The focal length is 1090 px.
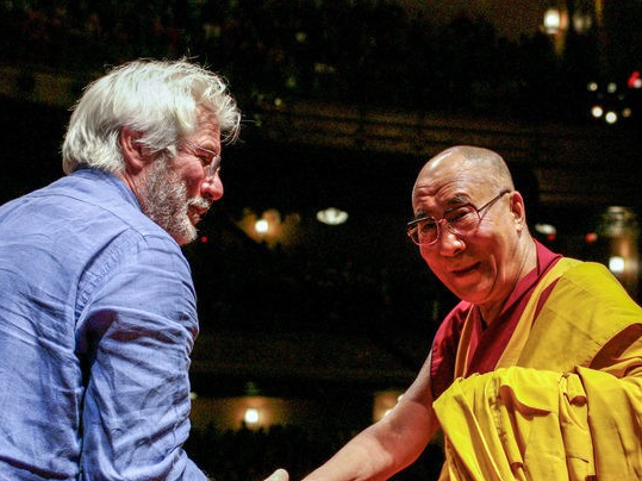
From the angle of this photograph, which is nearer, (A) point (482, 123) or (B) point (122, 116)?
(B) point (122, 116)

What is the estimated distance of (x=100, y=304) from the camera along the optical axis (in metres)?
1.83

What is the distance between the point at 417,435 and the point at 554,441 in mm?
735

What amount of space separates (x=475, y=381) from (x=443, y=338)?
1.99ft

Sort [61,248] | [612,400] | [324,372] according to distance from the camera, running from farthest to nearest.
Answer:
1. [324,372]
2. [612,400]
3. [61,248]

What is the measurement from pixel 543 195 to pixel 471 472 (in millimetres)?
13208

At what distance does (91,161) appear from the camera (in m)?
2.12

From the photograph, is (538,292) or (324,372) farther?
(324,372)

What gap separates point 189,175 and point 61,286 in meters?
0.42

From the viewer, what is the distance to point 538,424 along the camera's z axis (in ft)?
7.75

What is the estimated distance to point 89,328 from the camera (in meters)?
1.84

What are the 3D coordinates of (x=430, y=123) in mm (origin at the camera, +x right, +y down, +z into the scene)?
(1540, -1647, 15287)

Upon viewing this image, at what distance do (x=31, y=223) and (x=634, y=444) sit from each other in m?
1.35

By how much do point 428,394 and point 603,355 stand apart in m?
0.67

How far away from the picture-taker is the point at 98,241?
1901 millimetres

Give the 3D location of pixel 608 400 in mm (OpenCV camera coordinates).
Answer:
(639, 357, 2368)

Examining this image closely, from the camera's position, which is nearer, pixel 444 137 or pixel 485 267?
pixel 485 267

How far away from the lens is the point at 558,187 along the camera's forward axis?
15.3 meters

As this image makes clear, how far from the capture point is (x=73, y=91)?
45.9 ft

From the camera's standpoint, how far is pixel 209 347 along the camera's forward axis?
14.6 meters

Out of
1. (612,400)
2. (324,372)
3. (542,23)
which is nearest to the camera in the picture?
(612,400)

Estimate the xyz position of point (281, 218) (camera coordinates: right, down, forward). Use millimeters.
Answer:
(-591, -332, 16765)

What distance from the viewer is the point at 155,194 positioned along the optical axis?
215cm
